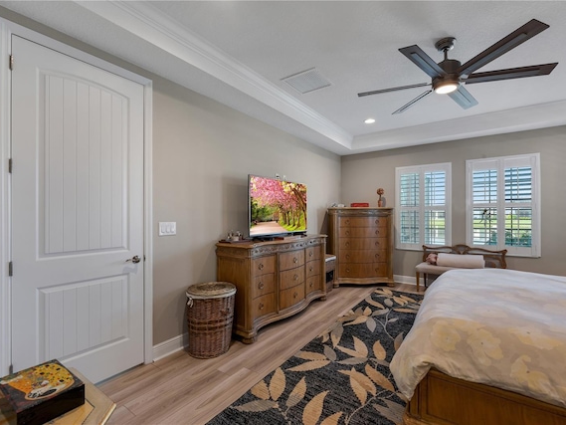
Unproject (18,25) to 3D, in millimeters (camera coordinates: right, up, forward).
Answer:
(-1666, 1182, 1776)

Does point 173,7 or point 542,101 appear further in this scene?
point 542,101

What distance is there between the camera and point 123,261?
227cm

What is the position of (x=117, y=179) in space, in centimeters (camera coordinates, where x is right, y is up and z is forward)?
(-134, 27, 225)

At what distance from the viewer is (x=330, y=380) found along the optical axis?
6.78 ft

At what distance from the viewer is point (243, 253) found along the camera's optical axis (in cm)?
274

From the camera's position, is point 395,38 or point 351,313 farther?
point 351,313

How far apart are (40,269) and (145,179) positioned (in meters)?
0.95

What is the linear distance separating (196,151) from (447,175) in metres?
4.14

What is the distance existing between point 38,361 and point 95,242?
0.83 metres

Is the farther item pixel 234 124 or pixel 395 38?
pixel 234 124

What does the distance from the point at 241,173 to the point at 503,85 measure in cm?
326

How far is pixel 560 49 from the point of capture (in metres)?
2.29

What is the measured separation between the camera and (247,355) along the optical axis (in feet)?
8.17

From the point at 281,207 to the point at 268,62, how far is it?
1646 mm

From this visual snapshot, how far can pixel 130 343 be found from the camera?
230cm

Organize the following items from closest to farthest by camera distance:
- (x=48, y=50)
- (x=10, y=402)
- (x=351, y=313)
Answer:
1. (x=10, y=402)
2. (x=48, y=50)
3. (x=351, y=313)

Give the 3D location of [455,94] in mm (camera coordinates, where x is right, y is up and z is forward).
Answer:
(1661, 1138, 2496)

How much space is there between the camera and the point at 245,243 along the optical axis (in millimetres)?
2880

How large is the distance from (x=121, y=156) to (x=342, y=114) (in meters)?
2.97

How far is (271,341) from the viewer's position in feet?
8.99

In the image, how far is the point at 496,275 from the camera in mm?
2485

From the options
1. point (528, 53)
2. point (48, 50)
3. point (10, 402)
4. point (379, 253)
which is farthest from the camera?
point (379, 253)
